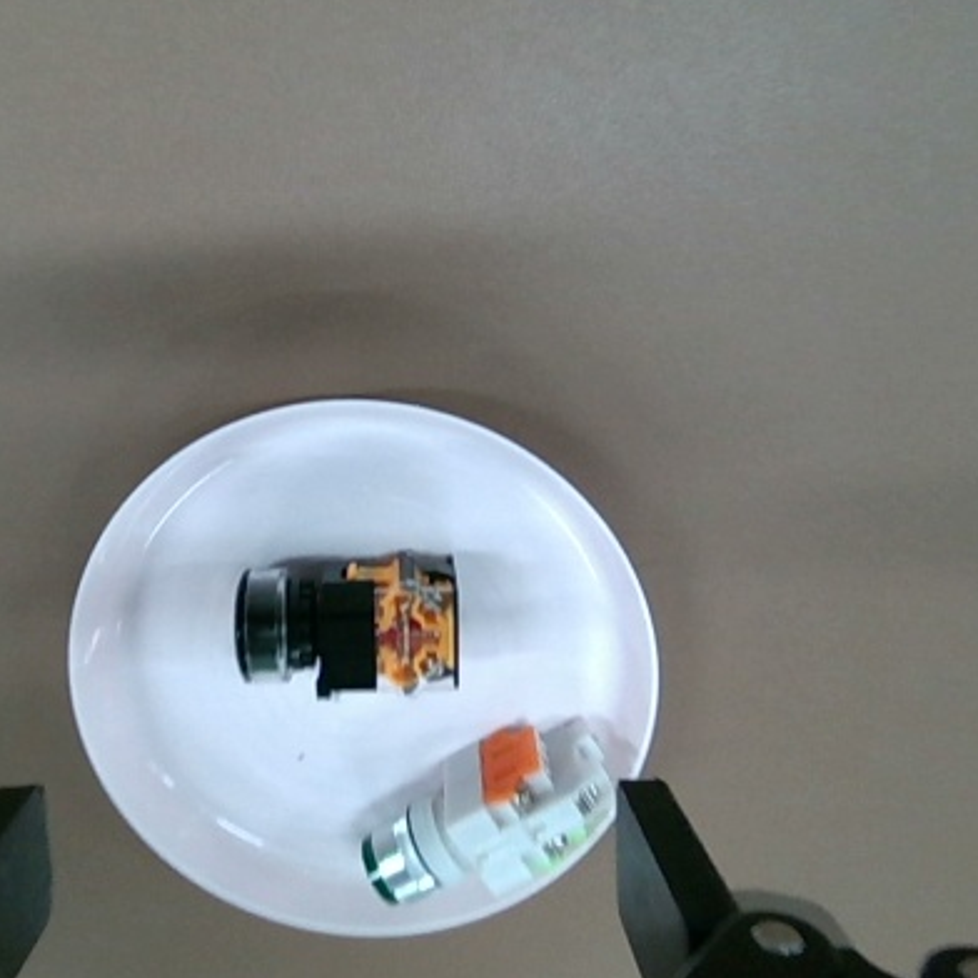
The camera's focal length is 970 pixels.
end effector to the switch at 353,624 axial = 11.9 cm
